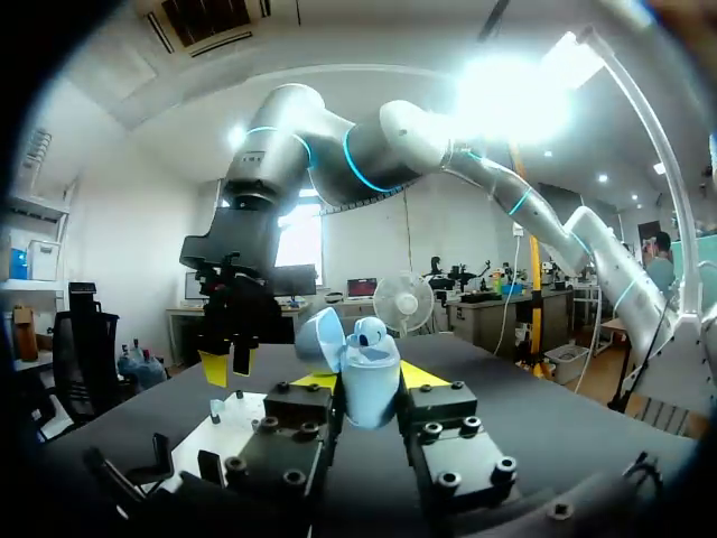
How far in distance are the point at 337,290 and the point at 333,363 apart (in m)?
2.630

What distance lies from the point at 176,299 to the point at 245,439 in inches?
115.68

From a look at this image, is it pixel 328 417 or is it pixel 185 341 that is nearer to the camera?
pixel 328 417

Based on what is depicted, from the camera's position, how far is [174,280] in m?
2.133

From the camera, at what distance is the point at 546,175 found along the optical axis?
271.2 cm

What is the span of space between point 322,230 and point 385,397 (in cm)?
278.1

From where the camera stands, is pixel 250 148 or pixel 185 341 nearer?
pixel 250 148

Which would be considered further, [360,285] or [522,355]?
[360,285]

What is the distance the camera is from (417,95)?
1.644 meters

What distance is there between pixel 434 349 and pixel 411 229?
7.677ft

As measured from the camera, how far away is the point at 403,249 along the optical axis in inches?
108.01

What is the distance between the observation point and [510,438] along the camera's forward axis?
6.56 inches

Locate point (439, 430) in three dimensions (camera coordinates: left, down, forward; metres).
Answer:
(-0.025, 0.055, 0.066)

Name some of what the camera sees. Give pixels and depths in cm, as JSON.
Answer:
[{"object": "earbud case", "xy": [369, 376], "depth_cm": 9.9}]

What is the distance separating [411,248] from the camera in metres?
2.741

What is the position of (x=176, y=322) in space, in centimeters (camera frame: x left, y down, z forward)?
(222.7, 55.7, 201.7)

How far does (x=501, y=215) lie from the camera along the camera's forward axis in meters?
2.748

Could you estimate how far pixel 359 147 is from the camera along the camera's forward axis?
0.775 ft
